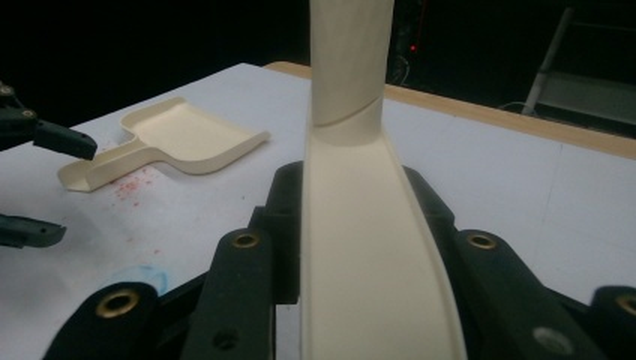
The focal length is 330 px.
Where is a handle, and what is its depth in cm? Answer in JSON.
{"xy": [84, 176], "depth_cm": 30.8}
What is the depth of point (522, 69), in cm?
148.6
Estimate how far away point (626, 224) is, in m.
0.265
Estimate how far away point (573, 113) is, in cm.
143.7
